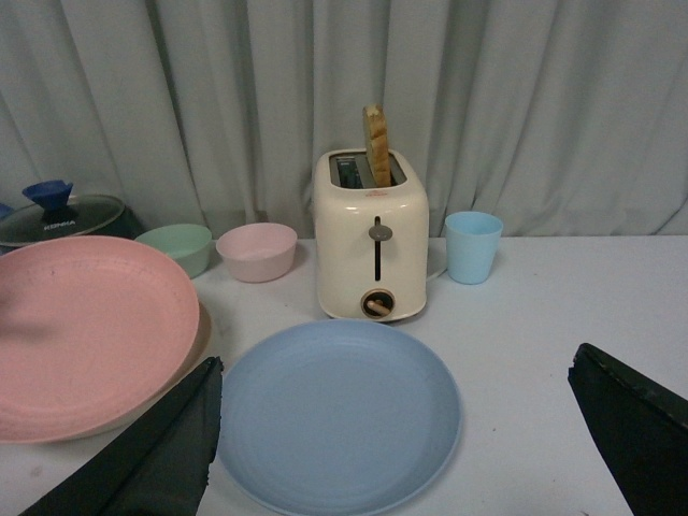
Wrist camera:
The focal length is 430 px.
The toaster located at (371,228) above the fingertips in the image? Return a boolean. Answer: true
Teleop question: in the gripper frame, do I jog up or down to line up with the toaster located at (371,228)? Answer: down
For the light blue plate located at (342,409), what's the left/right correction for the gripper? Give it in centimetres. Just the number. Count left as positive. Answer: 1.1
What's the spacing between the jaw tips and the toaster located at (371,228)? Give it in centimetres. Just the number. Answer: 35.3
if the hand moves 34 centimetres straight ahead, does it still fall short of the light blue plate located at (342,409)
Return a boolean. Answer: false
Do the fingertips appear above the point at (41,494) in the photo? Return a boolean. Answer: true
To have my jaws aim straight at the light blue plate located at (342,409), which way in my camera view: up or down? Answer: down
